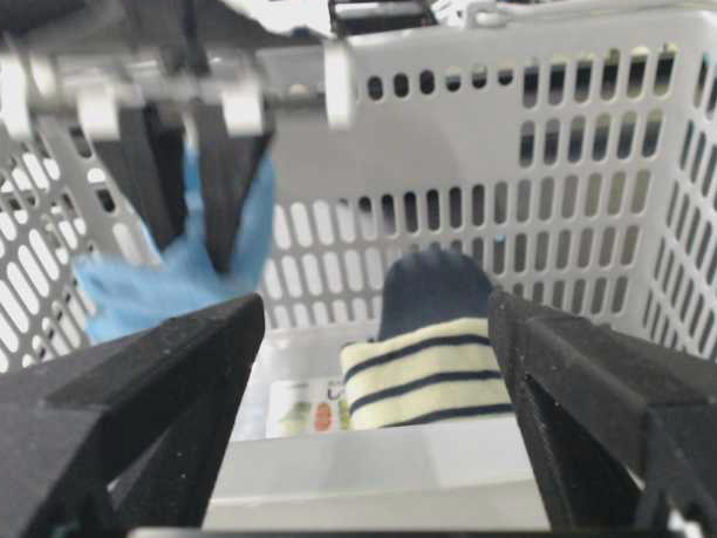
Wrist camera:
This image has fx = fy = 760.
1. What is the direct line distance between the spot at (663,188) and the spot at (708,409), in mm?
374 mm
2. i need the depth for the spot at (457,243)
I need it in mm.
453 mm
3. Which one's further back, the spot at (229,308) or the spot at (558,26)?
the spot at (558,26)
